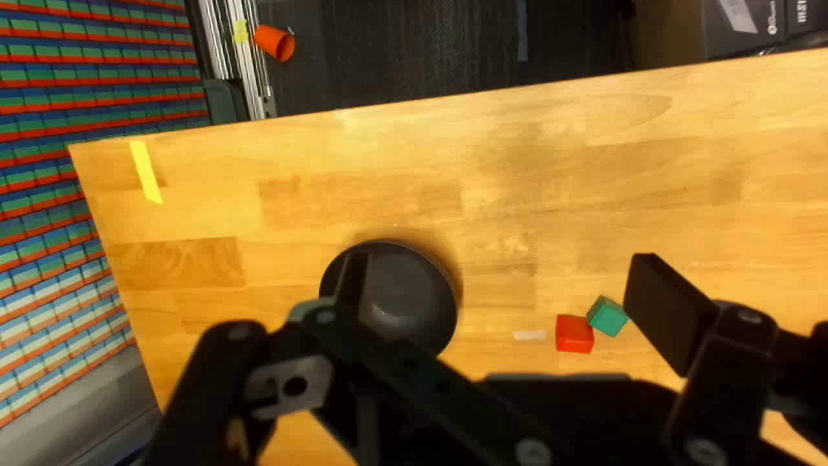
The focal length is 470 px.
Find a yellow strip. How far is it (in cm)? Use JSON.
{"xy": [136, 144], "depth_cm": 67.0}
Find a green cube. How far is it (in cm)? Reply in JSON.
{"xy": [608, 318], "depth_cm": 56.3}
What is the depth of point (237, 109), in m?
1.442
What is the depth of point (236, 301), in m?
0.715
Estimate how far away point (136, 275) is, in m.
0.748
